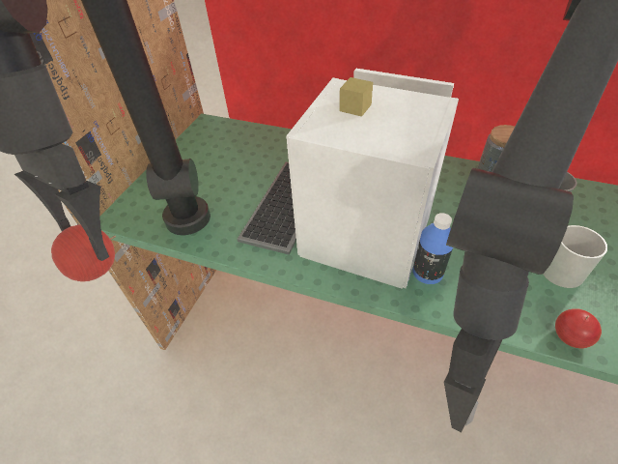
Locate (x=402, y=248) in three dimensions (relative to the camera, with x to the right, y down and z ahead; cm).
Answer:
(17.4, 3.2, 75.4)

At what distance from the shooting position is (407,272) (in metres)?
0.80

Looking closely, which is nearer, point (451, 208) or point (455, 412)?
point (455, 412)

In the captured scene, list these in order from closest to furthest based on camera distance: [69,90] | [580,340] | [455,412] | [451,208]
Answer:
[455,412] → [580,340] → [69,90] → [451,208]

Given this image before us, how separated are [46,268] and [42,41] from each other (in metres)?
1.26

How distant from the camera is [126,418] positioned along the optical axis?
1.31m

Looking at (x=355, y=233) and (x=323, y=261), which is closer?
(x=355, y=233)

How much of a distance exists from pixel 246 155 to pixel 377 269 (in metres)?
0.56

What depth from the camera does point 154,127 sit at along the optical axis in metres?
0.77

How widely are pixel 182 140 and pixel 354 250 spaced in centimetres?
71.3

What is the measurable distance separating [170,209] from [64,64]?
36.3cm

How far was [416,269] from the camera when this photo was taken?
0.84 metres

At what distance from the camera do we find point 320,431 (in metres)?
1.25

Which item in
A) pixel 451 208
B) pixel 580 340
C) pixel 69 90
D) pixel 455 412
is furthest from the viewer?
pixel 451 208

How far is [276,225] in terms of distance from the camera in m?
0.95

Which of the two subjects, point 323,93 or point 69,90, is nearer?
point 323,93

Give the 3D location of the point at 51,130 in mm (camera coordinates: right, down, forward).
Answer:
(-254, -101, 400)

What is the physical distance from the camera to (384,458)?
119.6 cm

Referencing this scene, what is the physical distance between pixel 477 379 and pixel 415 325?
33.3 cm

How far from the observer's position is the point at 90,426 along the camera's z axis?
1.29m

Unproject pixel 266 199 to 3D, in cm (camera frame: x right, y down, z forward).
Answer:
(-10.5, -8.1, 101.5)

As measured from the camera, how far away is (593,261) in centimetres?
75.9

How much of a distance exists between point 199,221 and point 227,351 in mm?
671
